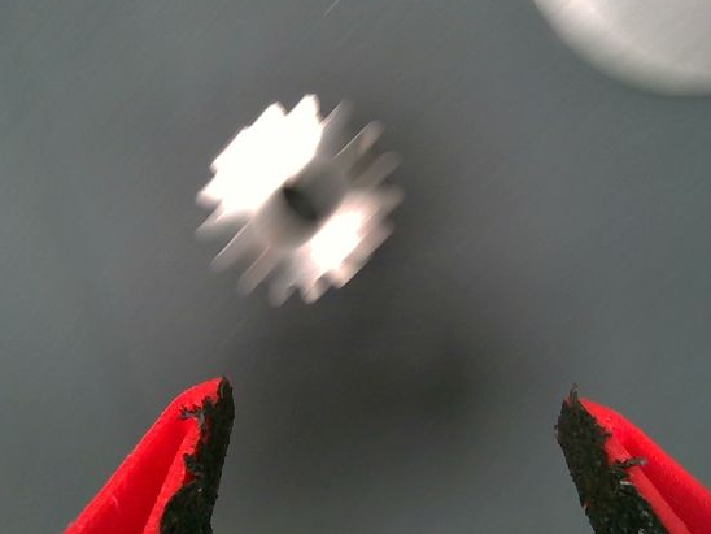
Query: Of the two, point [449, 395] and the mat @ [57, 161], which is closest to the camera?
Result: The mat @ [57, 161].
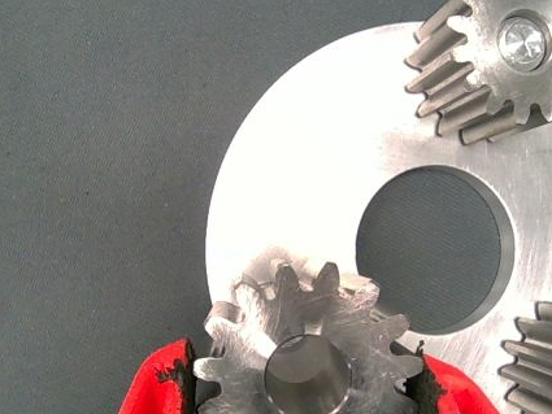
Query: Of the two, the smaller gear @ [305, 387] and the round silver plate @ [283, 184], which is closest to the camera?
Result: The smaller gear.
